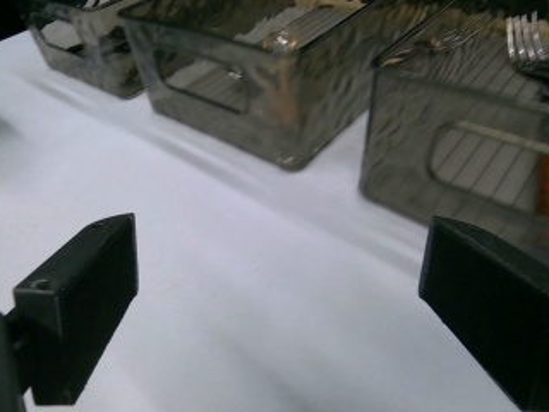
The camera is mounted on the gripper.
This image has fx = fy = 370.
Operator: Give the depth of the bins seen at column 282, row 127 relative to the camera.
Robot: roughly 21.3 cm
Operator: Please tell me the depth of the spot at pixel column 151, row 308 as seen from the camera.
Robot: roughly 17.3 cm
Operator: How far is the spot at pixel column 414, row 177 from me, looking through this camera?
Robot: roughly 18.1 cm
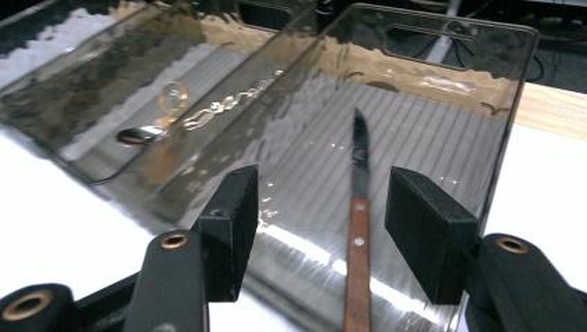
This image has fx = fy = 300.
Operator: Give the depth of the spot at pixel column 80, row 291 relative to the camera.
Robot: roughly 21.7 cm
Operator: Please tell me the depth of the wood-handled table knife seen at column 359, row 228 as seen from the camera.
Robot: roughly 21.9 cm
Operator: How far is the spot at pixel column 316, row 210 from me, looking through this camera?
Robot: roughly 23.5 cm
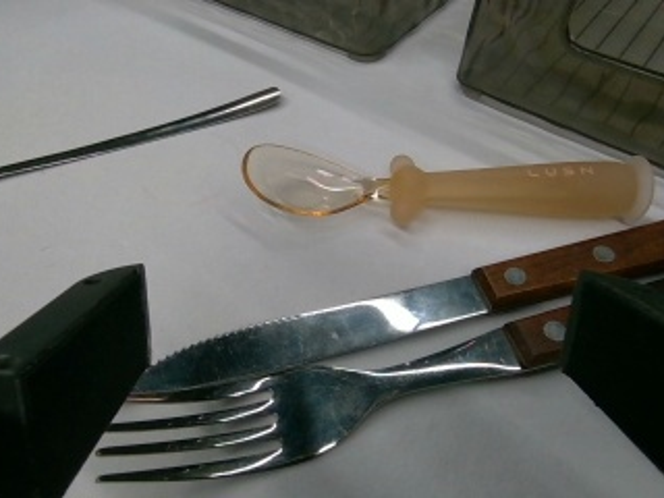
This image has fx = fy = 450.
Operator: Give the depth of the wood-handled steel fork seen at column 285, row 407 relative to the camera.
Robot: roughly 11.6 cm
Operator: Please tell me the depth of the spot at pixel column 515, row 239 as seen from the camera.
Robot: roughly 14.8 cm
Operator: How far is the spot at pixel column 65, row 245 from me, looking through this camera?
Robot: roughly 15.1 cm
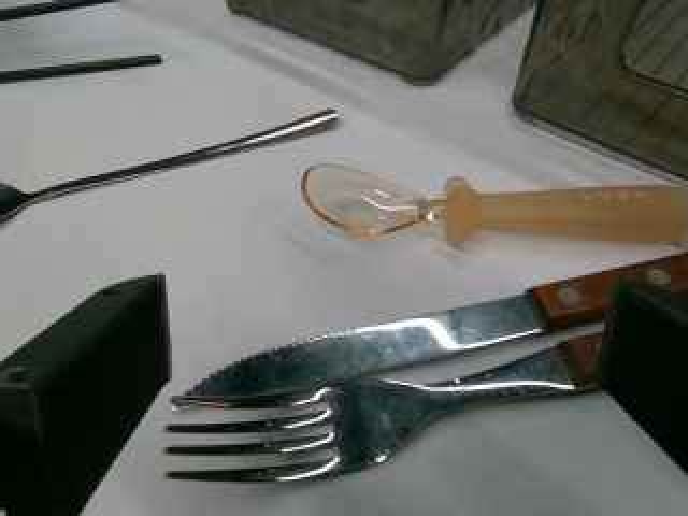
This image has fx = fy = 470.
Operator: Give the depth of the small amber spoon seen at column 480, row 211 relative to the camera.
Robot: roughly 15.8 cm
Operator: Please tell me the depth of the fork seen at column 310, row 424 as seen from the camera.
Robot: roughly 12.5 cm
Operator: How far is the wooden-handled knife seen at column 439, row 340 from me, looking through this camera?
Robot: roughly 13.6 cm
